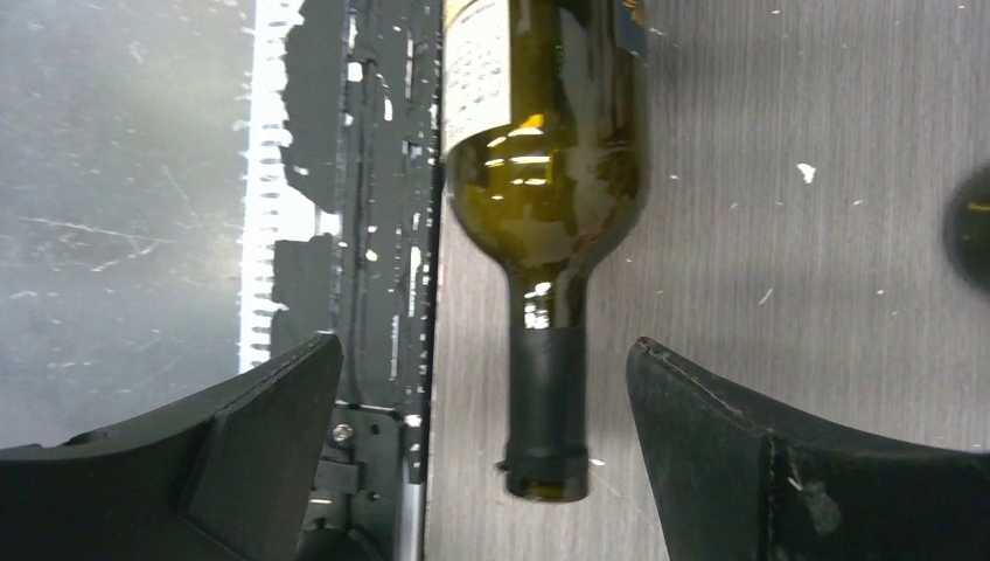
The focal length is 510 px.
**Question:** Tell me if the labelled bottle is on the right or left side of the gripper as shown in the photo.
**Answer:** right

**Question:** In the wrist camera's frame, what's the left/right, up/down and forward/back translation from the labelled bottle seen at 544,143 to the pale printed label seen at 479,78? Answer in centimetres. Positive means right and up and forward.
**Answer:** [-2.0, 2.3, 0.9]

